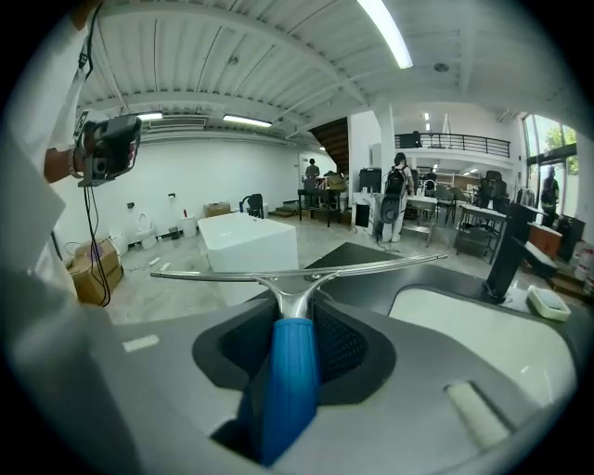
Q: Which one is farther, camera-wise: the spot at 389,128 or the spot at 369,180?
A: spot at 369,180
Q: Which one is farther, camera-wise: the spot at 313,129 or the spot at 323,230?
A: spot at 313,129
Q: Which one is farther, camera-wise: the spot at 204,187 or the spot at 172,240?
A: spot at 204,187
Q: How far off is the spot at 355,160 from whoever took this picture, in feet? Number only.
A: 10
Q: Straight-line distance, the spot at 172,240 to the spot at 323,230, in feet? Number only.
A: 12
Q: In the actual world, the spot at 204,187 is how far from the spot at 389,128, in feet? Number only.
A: 15
